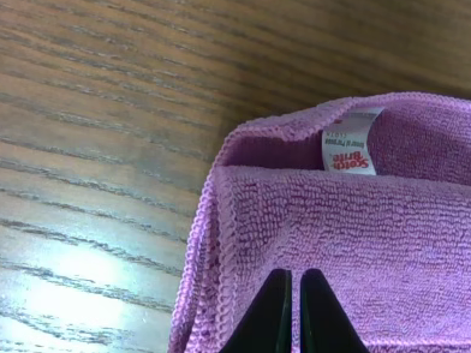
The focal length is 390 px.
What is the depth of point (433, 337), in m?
0.149
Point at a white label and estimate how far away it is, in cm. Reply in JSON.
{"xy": [345, 136], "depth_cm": 14.7}
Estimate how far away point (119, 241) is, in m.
0.145
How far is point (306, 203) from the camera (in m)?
0.119
